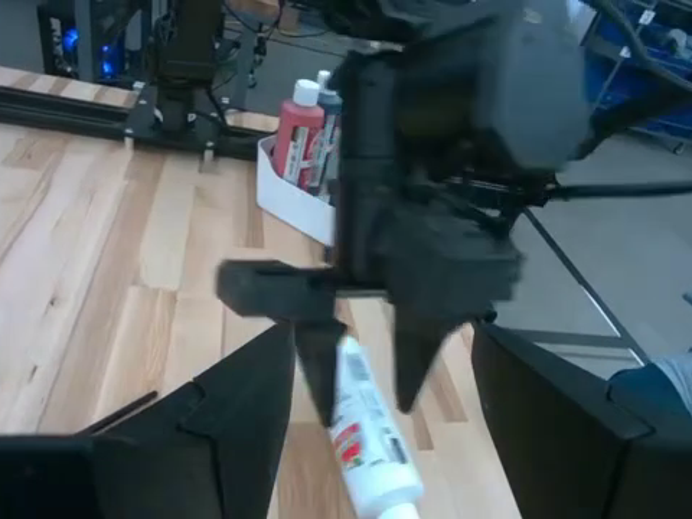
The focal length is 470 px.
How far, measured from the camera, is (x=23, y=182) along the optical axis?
1.746 ft

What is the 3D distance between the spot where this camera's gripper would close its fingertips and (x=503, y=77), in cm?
12.9

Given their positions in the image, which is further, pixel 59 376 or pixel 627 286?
pixel 627 286

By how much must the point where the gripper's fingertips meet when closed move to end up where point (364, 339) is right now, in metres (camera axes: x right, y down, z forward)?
(0.007, 0.061, 0.364)

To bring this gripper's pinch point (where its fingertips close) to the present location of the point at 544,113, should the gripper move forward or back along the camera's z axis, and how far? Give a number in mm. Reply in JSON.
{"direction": "forward", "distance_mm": 86}

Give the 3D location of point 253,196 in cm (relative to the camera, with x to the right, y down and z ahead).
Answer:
(-12.5, -8.5, 63.4)

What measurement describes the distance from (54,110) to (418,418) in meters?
0.631

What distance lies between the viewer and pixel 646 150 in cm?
462.7

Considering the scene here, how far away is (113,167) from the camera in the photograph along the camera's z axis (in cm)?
60.0

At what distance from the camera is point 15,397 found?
334mm

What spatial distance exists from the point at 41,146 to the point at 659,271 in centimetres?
311.2

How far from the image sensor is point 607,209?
3.298 m

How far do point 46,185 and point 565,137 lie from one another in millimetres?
556

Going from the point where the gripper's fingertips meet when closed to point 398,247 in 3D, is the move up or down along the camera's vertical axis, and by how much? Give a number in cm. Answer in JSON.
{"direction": "up", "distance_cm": 2.6}

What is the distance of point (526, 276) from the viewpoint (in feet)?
7.601

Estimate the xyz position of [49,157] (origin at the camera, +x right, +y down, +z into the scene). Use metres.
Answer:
(-0.371, -0.127, 0.585)

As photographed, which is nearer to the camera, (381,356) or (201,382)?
(201,382)

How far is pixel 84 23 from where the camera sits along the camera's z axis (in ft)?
5.699

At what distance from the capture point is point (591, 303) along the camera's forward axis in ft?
7.446

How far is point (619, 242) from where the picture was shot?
290.2 centimetres

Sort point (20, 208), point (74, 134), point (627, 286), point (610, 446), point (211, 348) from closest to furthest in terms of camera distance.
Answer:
point (610, 446) → point (211, 348) → point (20, 208) → point (74, 134) → point (627, 286)

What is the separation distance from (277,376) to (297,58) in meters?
4.199

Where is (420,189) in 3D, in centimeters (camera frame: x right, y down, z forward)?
(4.0, -3.7, 24.9)

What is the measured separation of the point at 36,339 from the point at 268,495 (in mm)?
376

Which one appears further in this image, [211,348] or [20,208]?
[20,208]

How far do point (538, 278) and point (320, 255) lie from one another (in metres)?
2.030

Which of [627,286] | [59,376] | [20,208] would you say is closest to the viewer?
[59,376]
